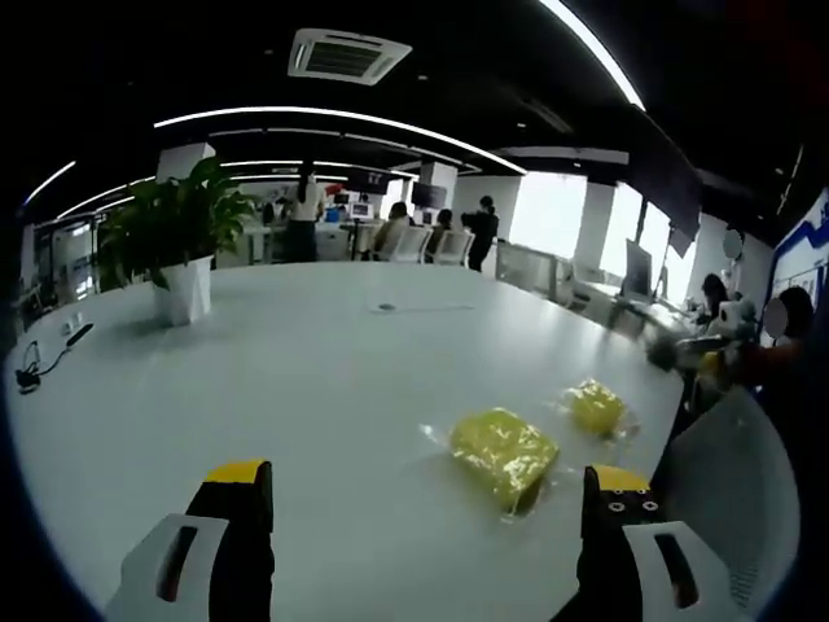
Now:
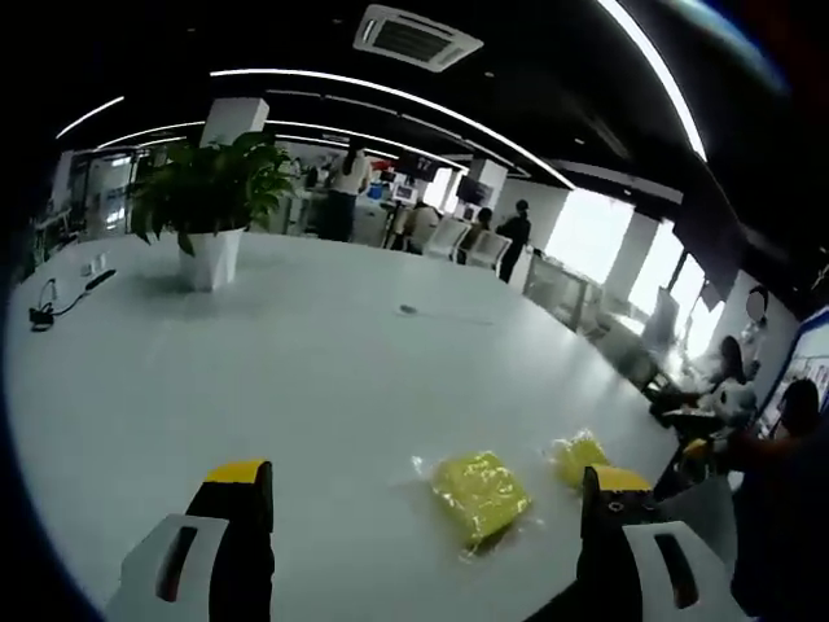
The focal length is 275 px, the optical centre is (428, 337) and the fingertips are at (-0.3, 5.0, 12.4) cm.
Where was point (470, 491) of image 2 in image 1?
[492, 449]
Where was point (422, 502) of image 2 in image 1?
[444, 471]
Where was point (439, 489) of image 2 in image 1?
[459, 452]
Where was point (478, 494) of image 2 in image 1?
[502, 450]
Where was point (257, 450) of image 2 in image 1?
[254, 456]
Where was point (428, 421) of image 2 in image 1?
[430, 396]
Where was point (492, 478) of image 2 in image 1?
[512, 434]
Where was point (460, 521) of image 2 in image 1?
[490, 480]
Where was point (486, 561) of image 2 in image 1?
[527, 519]
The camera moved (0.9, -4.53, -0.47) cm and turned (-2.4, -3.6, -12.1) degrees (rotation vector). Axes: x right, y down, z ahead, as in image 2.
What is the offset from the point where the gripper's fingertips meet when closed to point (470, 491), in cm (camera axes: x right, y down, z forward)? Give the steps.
Same point in image 1: (492, 449)
Lens distortion: too large to triangulate
Depth ≈ 22.8 cm
Right of the camera ≈ 3.9 cm
Down from the camera ≈ 14.5 cm
Offset = (right, down, depth) - fingertips = (3.9, 14.5, 22.8) - (-0.3, 5.0, 12.4) = (4.2, 9.5, 10.4) cm
Would the fingertips close on that exact spot? no
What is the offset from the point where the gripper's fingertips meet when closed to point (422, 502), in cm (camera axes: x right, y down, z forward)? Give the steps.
Same point in image 1: (444, 471)
Lens distortion: too large to triangulate
Depth ≈ 24.0 cm
Right of the camera ≈ -0.6 cm
Down from the camera ≈ 16.5 cm
Offset = (right, down, depth) - fingertips = (-0.6, 16.5, 24.0) - (-0.3, 5.0, 12.4) = (-0.3, 11.5, 11.6) cm
Would the fingertips close on that exact spot? no
